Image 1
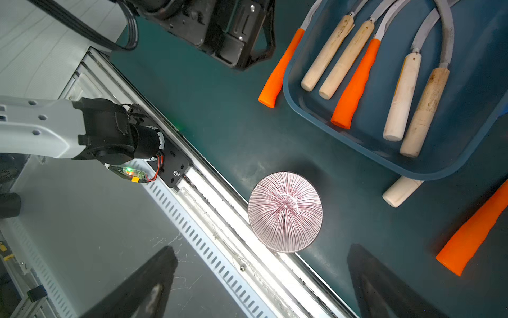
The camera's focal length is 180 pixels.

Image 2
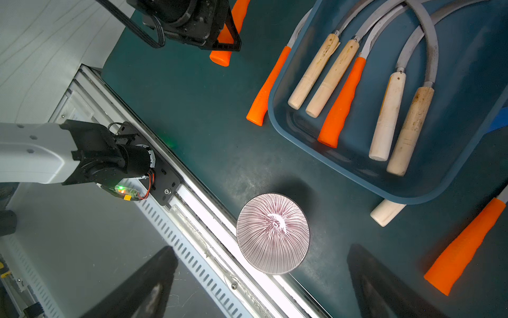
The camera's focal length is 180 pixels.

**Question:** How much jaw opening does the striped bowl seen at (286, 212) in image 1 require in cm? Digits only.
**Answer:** 11.3

